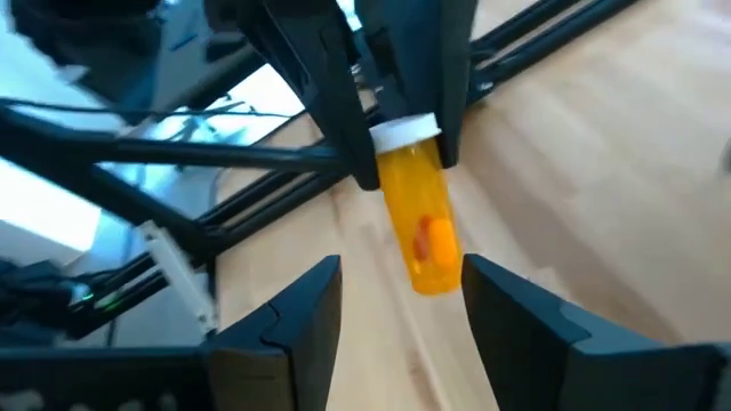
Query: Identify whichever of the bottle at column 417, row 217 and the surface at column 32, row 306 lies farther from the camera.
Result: the surface at column 32, row 306
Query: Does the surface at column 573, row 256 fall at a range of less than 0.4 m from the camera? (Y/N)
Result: Y
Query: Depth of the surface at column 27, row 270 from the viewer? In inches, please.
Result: around 19.8 in
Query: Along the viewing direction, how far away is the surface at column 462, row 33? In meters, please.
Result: around 0.112 m
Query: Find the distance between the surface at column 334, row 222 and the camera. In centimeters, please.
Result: around 44.8 cm
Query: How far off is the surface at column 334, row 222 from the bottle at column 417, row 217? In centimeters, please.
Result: around 33.0 cm
